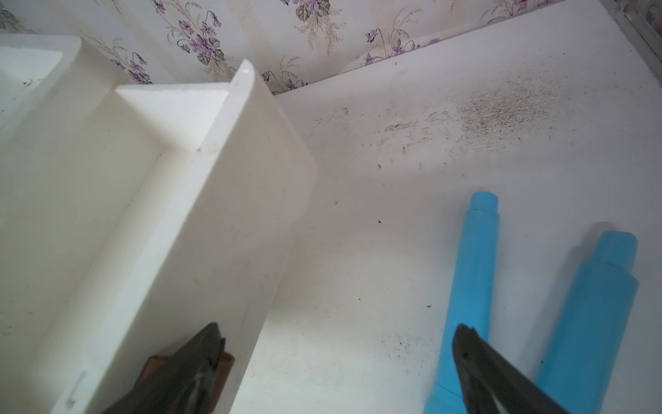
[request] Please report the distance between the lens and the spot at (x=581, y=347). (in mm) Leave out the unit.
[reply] 173
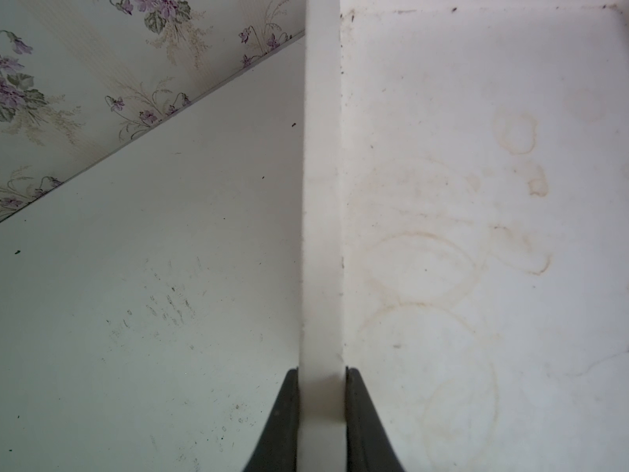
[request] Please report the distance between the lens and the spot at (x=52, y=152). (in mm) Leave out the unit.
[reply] 400
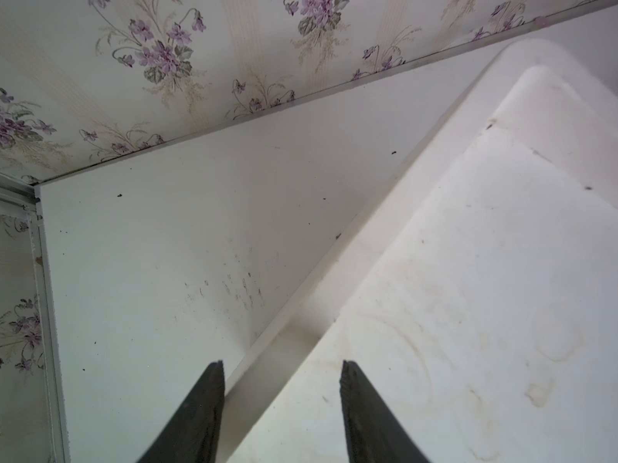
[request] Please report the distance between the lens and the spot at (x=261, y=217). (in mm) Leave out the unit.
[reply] 392
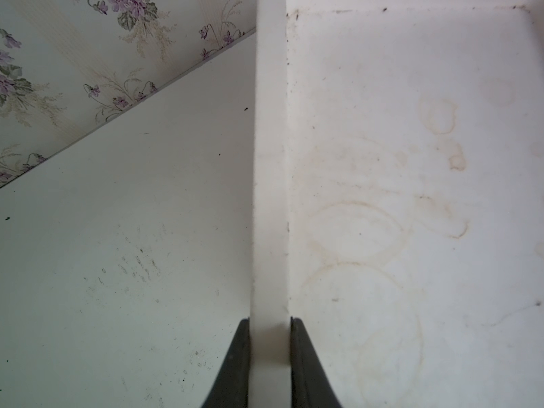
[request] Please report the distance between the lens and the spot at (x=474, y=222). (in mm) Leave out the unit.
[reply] 115
